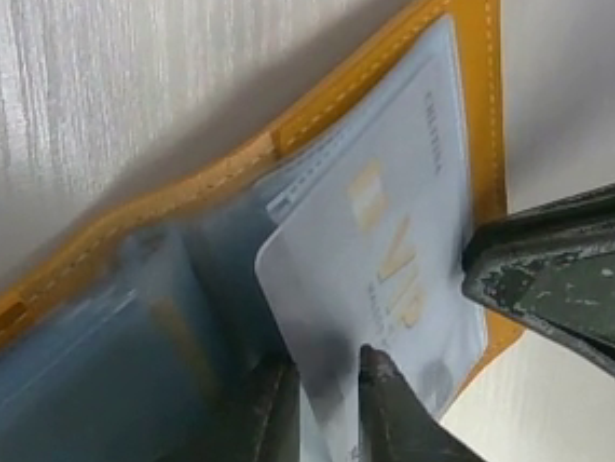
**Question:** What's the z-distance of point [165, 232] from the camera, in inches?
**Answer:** 4.8

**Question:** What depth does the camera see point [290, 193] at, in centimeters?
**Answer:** 13.2

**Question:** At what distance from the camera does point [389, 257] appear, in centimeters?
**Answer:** 15.6

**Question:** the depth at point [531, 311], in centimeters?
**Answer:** 17.5

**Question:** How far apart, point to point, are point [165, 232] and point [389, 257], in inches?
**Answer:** 1.9

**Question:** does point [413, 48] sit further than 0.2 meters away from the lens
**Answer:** No

